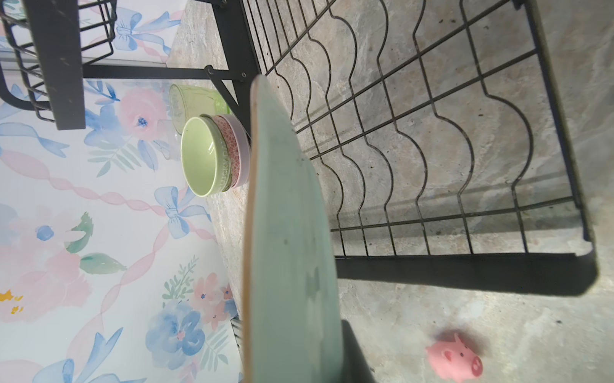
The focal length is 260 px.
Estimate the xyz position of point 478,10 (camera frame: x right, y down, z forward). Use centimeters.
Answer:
(12.6, -12.5, 18.6)

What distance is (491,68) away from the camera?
0.620ft

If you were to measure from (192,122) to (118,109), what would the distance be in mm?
466

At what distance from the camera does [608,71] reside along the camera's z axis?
6.00 inches

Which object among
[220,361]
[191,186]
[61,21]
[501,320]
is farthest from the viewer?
[220,361]

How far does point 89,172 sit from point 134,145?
0.400 feet

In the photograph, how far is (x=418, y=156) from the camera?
0.24 metres

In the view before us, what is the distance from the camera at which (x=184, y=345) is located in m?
0.67

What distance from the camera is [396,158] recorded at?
259 mm

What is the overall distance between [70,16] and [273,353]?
15.1cm

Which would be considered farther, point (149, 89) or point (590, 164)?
point (149, 89)

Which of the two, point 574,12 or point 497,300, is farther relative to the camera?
point 497,300

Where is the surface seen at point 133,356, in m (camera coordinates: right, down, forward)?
(-0.403, 0.360, 0.603)

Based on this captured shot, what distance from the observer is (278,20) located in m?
0.32

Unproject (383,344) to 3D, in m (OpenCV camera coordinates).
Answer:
(0.100, 0.187, 0.336)

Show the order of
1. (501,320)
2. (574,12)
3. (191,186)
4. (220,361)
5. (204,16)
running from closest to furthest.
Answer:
(574,12) → (501,320) → (191,186) → (204,16) → (220,361)

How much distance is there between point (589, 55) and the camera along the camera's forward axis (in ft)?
0.51

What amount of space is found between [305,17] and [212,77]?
0.410 feet

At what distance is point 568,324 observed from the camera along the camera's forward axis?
7.57 inches

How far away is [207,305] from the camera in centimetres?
72.6

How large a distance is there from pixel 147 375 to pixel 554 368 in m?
0.76

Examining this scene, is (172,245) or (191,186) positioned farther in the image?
(172,245)
